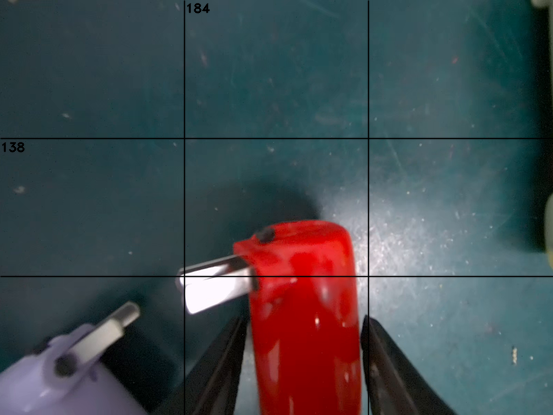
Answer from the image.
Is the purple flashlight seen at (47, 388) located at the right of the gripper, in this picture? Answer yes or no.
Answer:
No.
